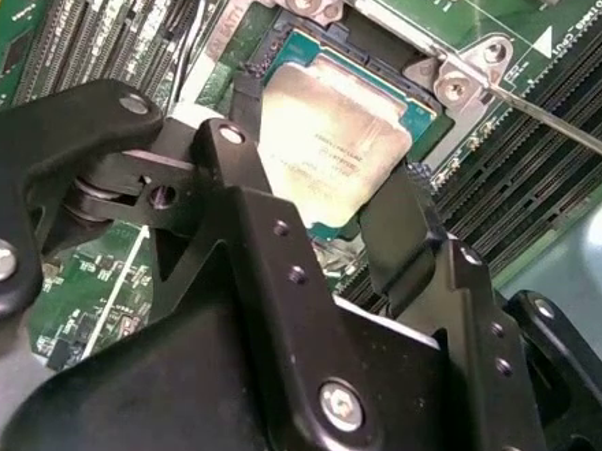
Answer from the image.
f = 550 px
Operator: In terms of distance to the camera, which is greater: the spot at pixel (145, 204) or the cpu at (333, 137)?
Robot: The cpu at (333, 137), I'd say.
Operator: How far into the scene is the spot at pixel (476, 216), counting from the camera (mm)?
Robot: Maybe 172 millimetres.
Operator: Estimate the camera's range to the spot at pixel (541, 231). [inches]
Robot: That's 6.9 inches.
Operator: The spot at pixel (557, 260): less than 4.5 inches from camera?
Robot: no
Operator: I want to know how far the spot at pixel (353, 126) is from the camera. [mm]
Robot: It's roughly 144 millimetres from the lens.
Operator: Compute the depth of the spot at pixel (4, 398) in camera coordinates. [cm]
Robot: I'd estimate 6.0 centimetres.
